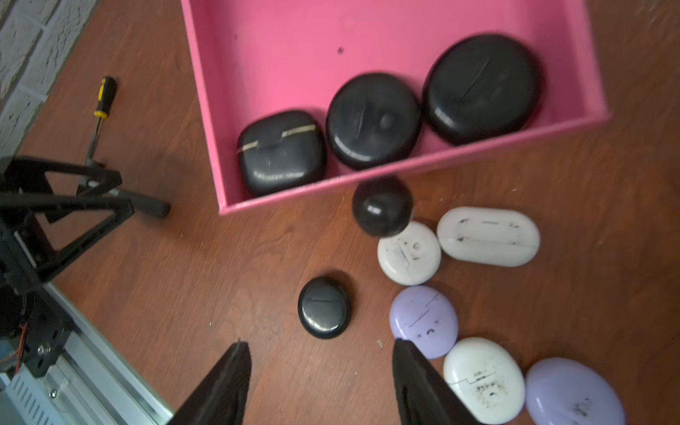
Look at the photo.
Operator: Which of the point at (356, 245) and the point at (414, 60) is at the front, depth-wise?
Robot: The point at (414, 60)
Operator: Could you estimate how far the point at (428, 383) is from the camera?
Robot: 7.7 centimeters
Operator: Estimate the camera's range to the point at (184, 351).
Robot: 26.4 centimeters
Operator: distance from the point at (622, 132) to the point at (428, 383)?
Robot: 25.8 centimeters
Operator: Depth reading at the point at (397, 200)?
Robot: 12.3 centimeters
Operator: Quick one: the point at (622, 132) or the point at (346, 31), which is farther out from the camera?
Robot: The point at (622, 132)
Operator: Distance of the point at (346, 31) relative to the point at (184, 351)?
Robot: 31.0 centimeters
